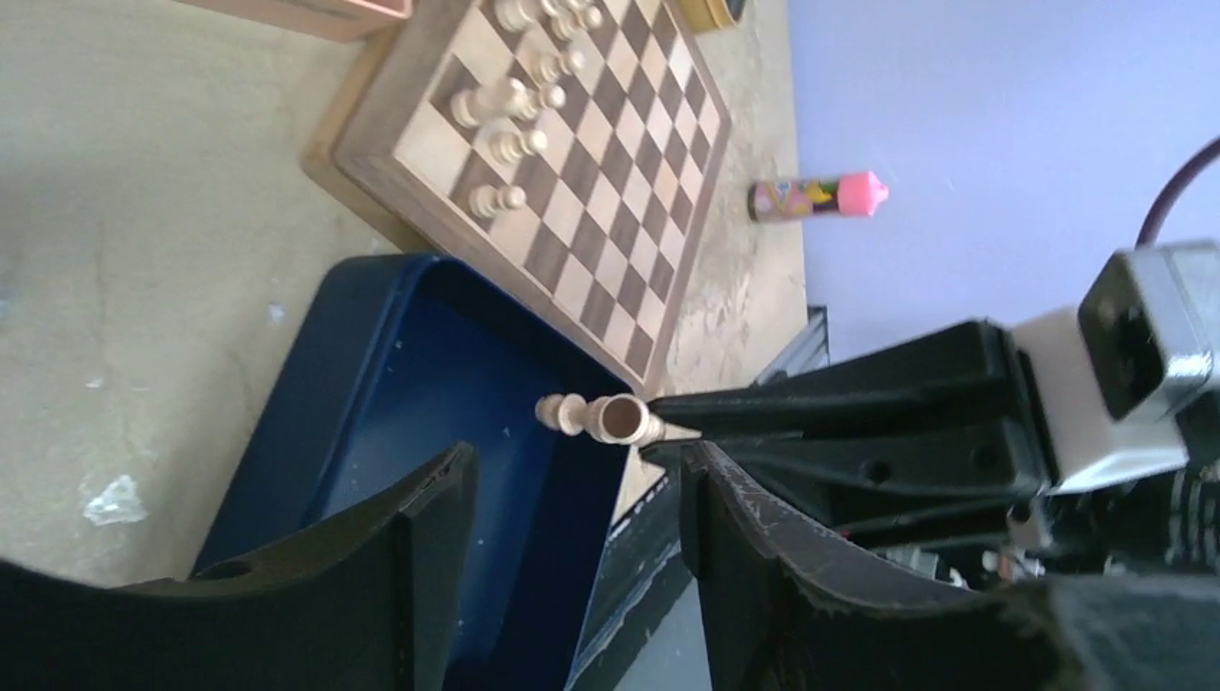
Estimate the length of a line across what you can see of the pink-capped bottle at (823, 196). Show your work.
True size: about 13.7 cm
Edges: (748, 200), (889, 193)
Size in the image = sqrt((889 - 748)^2 + (200 - 193)^2) = 141 px
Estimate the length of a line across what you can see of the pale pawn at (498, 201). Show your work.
True size: about 2.8 cm
Edges: (469, 201), (525, 201)
Size in the image = 525 - 469 = 56 px
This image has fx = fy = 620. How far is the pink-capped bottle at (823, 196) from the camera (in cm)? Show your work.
Depth = focal length * true size / size in the image = 620 * 13.7 / 141 = 60.2 cm
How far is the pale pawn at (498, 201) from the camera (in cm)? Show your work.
Depth = focal length * true size / size in the image = 620 * 2.8 / 56 = 31.0 cm
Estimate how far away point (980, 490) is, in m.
0.19
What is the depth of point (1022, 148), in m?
0.70
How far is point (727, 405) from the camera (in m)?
0.23
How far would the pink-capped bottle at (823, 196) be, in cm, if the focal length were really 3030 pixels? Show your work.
Depth = focal length * true size / size in the image = 3030 * 13.7 / 141 = 294.4 cm
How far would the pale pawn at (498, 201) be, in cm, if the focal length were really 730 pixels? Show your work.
Depth = focal length * true size / size in the image = 730 * 2.8 / 56 = 36.5 cm
